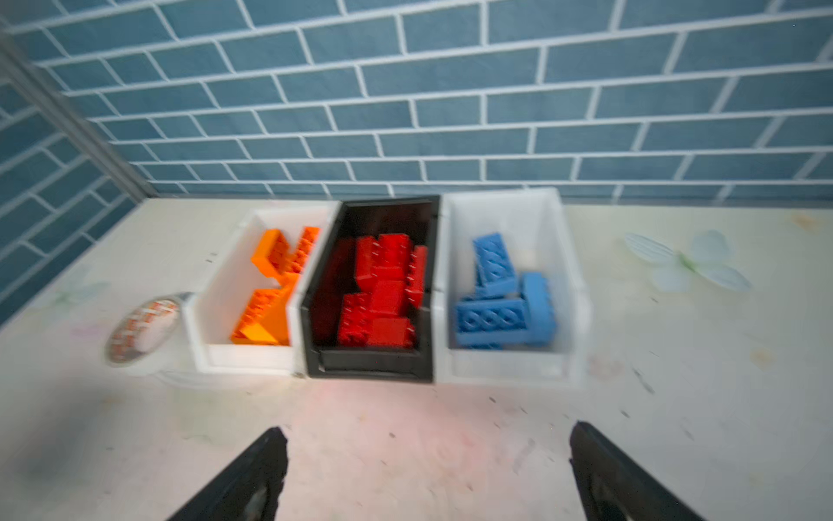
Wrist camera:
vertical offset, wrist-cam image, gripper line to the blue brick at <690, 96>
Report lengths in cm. 10.3 cm up
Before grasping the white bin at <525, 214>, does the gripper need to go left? nope
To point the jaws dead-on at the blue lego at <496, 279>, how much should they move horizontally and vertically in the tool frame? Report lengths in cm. 7.3 cm right; 5.0 cm down
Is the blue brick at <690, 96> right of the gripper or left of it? right
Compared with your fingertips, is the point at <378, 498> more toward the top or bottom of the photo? bottom
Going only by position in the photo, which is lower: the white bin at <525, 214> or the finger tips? the finger tips
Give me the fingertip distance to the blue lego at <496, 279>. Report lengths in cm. 21.4 cm
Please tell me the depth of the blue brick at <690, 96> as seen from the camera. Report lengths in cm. 31.4 cm
